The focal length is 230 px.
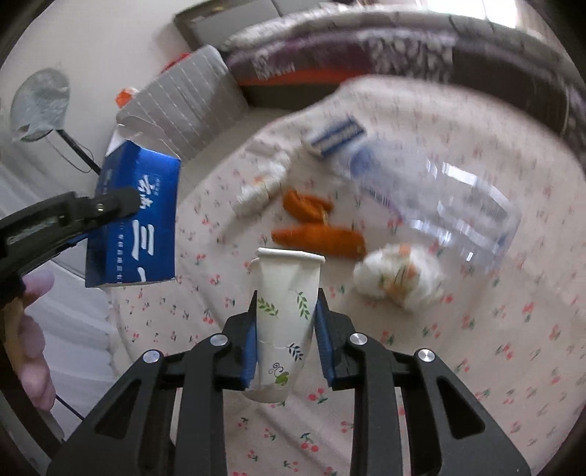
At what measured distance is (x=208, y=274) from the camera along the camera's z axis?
0.243 m

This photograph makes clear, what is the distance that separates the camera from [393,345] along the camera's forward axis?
140mm

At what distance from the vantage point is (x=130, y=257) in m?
0.122

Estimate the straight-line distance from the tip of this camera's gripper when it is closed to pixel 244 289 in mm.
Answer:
96

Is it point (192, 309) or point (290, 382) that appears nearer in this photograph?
point (290, 382)

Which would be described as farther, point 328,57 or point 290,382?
point 328,57

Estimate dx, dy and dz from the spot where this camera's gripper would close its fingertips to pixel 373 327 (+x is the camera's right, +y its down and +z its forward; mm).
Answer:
(63, 27, 24)

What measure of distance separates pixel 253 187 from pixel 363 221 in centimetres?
12.6

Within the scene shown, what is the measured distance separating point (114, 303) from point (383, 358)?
16.70 inches

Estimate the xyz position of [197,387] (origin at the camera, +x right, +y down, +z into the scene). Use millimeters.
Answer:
(-26, 42, 52)

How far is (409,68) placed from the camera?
1.148ft

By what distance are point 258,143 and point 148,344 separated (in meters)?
0.343

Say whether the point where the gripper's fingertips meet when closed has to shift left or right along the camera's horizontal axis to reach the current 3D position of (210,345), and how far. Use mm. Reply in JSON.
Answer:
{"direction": "left", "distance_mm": 29}

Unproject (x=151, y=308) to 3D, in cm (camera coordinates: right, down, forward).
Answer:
(-18.3, 8.8, 25.4)

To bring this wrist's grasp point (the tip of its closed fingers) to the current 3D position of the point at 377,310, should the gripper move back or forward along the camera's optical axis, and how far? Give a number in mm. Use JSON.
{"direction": "forward", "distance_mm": 29}

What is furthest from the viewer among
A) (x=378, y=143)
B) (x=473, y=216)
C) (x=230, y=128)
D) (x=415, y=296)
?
(x=230, y=128)

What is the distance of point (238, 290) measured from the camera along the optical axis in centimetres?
21.7

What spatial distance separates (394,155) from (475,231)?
129mm

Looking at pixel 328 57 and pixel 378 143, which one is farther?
pixel 328 57

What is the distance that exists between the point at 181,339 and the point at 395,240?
237 millimetres

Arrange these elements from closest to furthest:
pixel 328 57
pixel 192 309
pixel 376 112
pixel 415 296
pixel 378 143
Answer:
1. pixel 415 296
2. pixel 192 309
3. pixel 378 143
4. pixel 376 112
5. pixel 328 57

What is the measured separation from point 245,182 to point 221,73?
1106 millimetres

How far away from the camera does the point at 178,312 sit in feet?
0.761

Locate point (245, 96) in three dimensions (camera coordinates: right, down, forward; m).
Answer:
(-0.262, -0.883, 1.144)

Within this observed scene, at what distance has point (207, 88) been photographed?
95.9 cm

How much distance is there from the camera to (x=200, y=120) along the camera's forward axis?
104.7cm

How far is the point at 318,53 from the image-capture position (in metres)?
0.516
